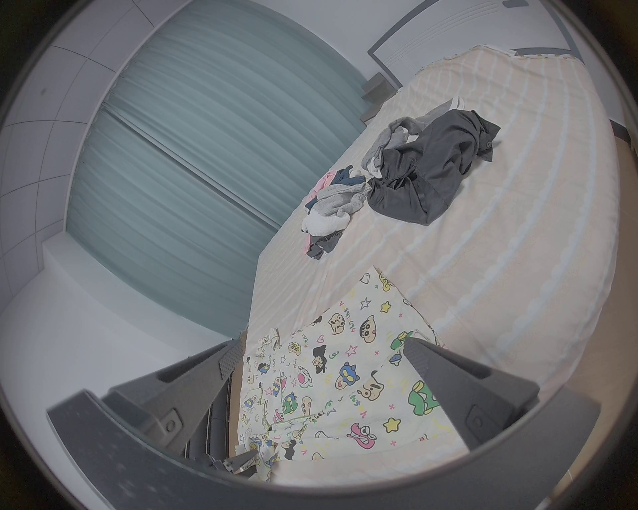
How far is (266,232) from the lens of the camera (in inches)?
63.62

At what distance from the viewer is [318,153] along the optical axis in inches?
55.94

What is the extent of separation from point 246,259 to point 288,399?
1566mm

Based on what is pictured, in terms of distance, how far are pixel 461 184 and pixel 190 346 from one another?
8.237ft

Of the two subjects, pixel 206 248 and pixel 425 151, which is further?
pixel 206 248

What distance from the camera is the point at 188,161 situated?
1.161 meters

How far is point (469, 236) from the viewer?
0.231 m

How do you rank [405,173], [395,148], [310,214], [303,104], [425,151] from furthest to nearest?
[303,104] > [310,214] > [395,148] > [405,173] > [425,151]

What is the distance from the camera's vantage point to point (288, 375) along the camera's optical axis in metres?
0.378

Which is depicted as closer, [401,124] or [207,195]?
[401,124]

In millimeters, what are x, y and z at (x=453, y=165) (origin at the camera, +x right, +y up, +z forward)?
(253, 169, 250)

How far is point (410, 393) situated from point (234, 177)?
1677 mm

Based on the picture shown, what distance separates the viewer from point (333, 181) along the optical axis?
61.4 cm

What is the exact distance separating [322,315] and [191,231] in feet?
5.413

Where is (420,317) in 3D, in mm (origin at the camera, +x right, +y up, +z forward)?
(156, -95, 232)

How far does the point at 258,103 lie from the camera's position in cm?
110.6

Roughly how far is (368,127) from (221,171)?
4.107 feet

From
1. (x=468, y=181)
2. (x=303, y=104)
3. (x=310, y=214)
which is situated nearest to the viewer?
(x=468, y=181)

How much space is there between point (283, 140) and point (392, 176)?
1258mm

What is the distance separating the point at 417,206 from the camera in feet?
1.119

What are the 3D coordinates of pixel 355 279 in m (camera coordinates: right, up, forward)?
(0.086, -0.057, 0.395)

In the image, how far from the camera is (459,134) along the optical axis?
0.234m

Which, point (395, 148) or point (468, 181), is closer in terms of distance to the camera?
point (468, 181)
